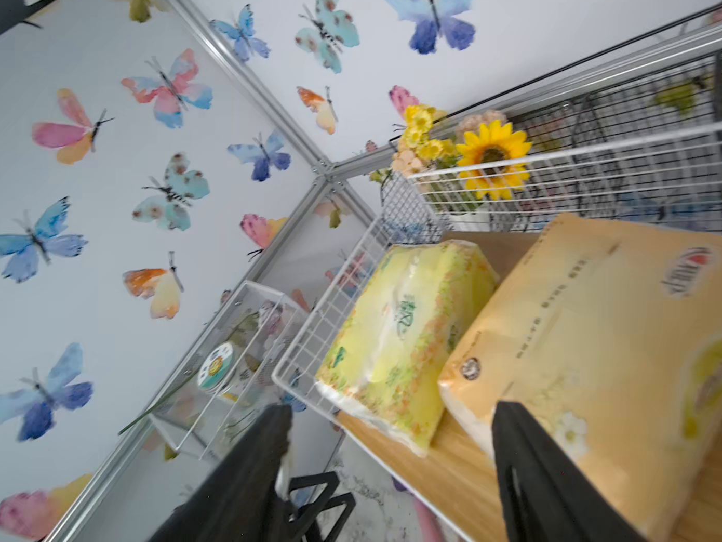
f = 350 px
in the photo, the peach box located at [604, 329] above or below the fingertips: above
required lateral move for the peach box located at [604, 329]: right
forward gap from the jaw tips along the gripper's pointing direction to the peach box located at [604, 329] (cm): 5.3
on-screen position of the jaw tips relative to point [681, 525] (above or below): above
